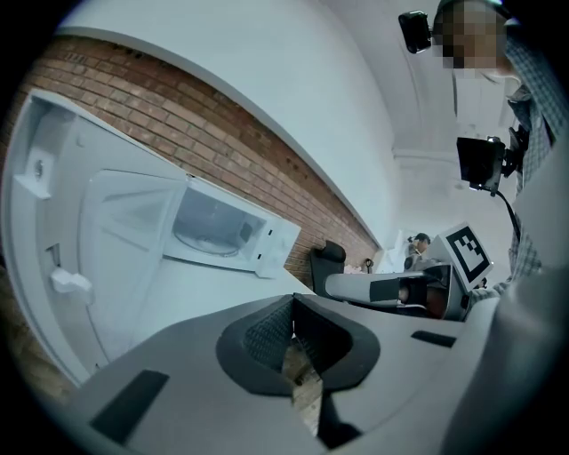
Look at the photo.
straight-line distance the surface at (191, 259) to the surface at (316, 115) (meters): 0.964
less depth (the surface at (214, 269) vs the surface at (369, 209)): surface at (214, 269)
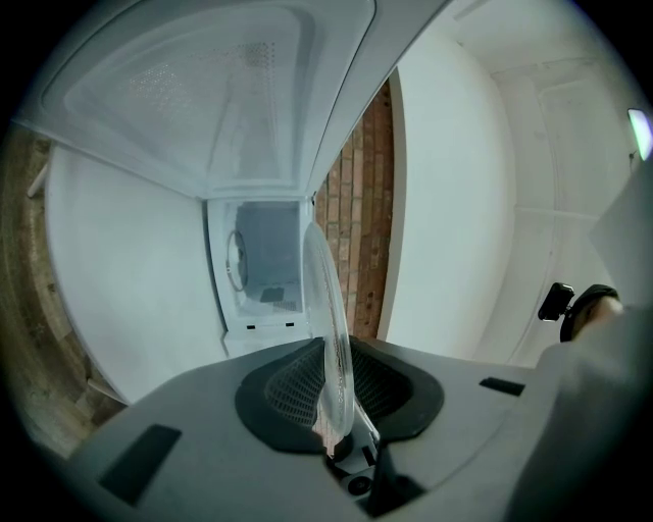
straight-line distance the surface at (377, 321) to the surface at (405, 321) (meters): 0.177
